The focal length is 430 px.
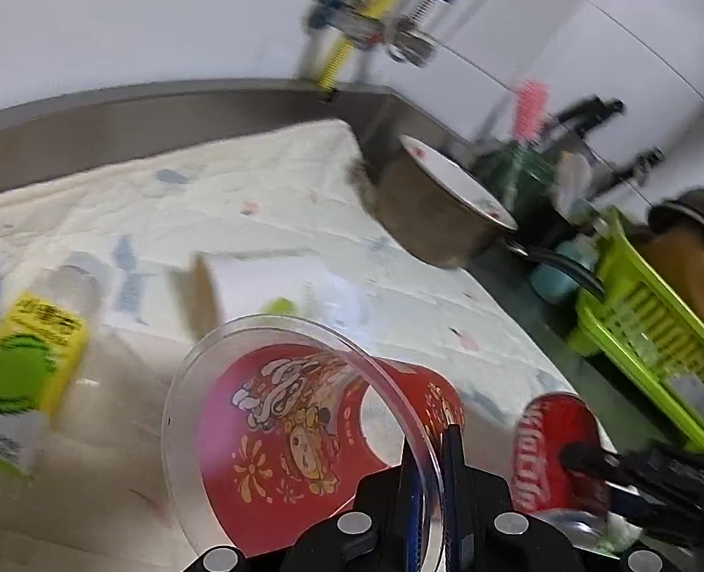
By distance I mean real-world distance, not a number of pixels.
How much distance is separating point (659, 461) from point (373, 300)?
0.978 feet

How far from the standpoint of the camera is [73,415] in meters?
0.206

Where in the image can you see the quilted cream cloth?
(45, 549)

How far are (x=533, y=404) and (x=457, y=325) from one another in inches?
7.32

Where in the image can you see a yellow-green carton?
(13,384)

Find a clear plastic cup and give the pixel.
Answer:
(297, 429)

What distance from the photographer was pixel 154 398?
244mm

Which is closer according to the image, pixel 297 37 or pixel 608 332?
pixel 297 37

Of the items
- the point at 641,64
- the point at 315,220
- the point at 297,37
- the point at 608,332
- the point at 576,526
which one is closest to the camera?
the point at 576,526

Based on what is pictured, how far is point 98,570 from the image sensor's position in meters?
0.155

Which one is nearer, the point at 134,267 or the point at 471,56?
the point at 134,267

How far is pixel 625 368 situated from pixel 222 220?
0.564 metres

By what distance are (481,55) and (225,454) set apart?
0.619 meters

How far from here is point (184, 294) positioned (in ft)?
1.027

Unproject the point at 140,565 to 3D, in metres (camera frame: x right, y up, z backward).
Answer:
(-0.117, -0.135, -0.169)

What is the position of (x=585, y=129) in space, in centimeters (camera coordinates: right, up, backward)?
(42.4, 31.0, -69.7)

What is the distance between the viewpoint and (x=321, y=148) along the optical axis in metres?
0.531

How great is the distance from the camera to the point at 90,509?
176mm

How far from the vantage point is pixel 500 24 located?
0.522 meters

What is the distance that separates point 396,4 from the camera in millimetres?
440
